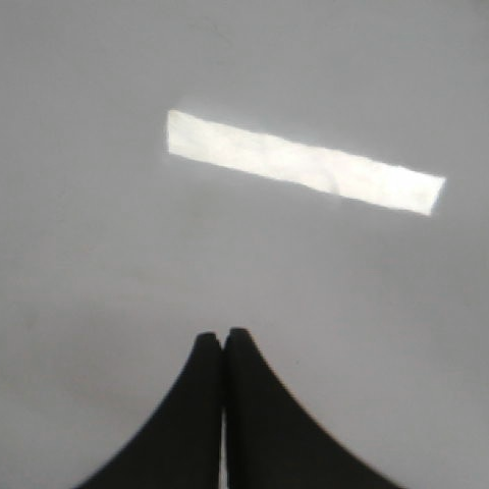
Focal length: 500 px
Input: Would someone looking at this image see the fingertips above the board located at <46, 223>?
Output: No
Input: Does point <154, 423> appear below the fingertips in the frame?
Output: Yes
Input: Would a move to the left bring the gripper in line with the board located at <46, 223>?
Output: Yes
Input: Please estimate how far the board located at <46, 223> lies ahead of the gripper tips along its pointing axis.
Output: 0.097 metres
